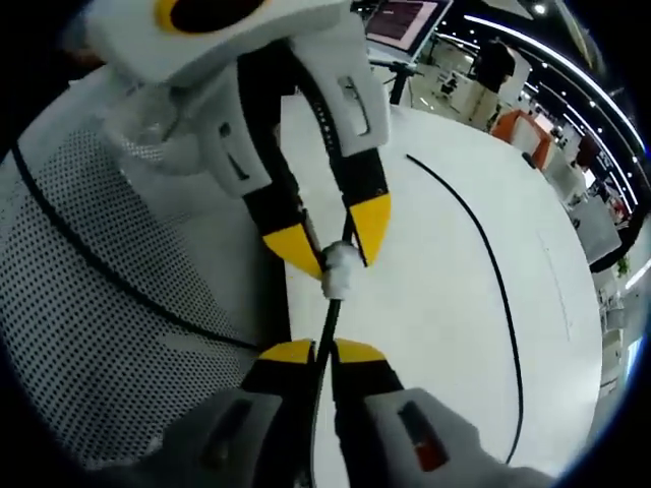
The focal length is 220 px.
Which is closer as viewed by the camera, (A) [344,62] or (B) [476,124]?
(A) [344,62]

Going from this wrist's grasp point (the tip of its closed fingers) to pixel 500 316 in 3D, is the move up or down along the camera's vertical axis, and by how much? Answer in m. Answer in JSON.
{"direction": "down", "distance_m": 0.039}

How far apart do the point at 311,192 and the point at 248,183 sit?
19.3 centimetres

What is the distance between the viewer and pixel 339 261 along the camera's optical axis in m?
0.12

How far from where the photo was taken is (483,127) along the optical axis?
2220 millimetres

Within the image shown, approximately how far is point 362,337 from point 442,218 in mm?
214

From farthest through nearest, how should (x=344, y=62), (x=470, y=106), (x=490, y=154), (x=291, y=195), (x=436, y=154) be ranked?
1. (x=470, y=106)
2. (x=490, y=154)
3. (x=436, y=154)
4. (x=291, y=195)
5. (x=344, y=62)

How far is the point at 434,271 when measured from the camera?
239 mm

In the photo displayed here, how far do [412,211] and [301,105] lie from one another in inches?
14.14

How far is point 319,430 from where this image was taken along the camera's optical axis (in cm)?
14.2

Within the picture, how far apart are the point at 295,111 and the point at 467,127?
23.52 inches

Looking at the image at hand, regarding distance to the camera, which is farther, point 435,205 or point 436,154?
point 436,154

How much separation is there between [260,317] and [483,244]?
33.3cm

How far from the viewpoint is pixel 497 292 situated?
0.23 metres

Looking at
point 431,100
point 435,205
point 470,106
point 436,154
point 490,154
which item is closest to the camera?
point 435,205

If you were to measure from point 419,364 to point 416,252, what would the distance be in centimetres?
13.4

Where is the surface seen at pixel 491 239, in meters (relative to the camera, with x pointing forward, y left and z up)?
(0.284, -0.282, 0.011)

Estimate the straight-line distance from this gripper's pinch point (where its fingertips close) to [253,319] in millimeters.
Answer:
103

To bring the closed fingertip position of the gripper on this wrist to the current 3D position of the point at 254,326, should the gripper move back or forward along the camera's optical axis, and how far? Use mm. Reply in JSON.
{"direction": "forward", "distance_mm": 66}

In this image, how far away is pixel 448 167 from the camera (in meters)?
0.37

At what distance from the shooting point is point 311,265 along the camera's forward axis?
12.3 centimetres

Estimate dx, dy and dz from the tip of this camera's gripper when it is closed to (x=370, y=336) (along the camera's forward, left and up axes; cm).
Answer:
(6.9, -4.0, -2.7)

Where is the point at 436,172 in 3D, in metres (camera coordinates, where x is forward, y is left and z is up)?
(0.347, -0.208, 0.138)

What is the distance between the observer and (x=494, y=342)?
197 mm

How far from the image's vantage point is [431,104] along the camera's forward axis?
2595 millimetres

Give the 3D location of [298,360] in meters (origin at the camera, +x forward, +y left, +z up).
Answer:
(0.086, 0.012, -0.051)

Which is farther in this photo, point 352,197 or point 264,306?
point 264,306
